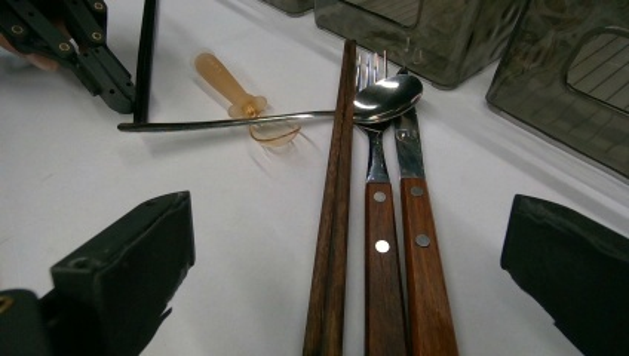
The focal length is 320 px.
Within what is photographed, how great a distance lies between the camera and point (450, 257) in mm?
142

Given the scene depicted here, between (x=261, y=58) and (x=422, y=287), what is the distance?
0.709 feet

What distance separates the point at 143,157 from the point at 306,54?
0.485 ft

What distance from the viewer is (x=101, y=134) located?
217mm

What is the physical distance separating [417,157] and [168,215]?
137 mm

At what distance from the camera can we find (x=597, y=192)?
0.158 m

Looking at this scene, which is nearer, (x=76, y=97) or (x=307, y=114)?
(x=307, y=114)

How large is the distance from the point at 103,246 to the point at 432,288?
11.1cm

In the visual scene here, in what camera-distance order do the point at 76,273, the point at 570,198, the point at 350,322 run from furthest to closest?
the point at 570,198 → the point at 350,322 → the point at 76,273

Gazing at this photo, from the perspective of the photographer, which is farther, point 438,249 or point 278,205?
point 278,205

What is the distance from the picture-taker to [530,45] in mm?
166

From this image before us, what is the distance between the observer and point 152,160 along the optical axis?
0.196 meters

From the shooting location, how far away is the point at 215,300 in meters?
0.137

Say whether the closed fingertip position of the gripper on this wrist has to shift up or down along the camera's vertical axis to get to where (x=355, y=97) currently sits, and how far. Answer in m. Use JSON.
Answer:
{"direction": "up", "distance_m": 0.058}

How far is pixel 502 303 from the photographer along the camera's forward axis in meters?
0.127

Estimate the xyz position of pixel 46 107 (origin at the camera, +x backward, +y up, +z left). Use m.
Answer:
(-0.243, 0.054, 0.204)

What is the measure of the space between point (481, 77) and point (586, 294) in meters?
0.193

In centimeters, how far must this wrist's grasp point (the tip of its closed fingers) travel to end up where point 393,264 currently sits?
4.2

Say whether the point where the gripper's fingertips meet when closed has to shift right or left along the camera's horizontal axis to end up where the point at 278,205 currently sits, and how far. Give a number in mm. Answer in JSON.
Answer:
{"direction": "left", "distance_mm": 27}

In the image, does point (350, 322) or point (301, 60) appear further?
point (301, 60)

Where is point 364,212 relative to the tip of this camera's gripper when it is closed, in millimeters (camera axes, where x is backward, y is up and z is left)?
(-47, -11, -16)

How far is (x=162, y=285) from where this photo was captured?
6.9 centimetres

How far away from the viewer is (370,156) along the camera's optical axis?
18.0 cm

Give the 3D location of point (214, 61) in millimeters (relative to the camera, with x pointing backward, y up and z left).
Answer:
(-243, 88, 75)

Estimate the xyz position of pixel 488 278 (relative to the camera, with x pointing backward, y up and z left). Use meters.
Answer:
(-0.134, -0.042, -0.073)

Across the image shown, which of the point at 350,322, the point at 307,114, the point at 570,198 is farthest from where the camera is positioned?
the point at 307,114

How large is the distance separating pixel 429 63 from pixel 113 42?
28.9cm
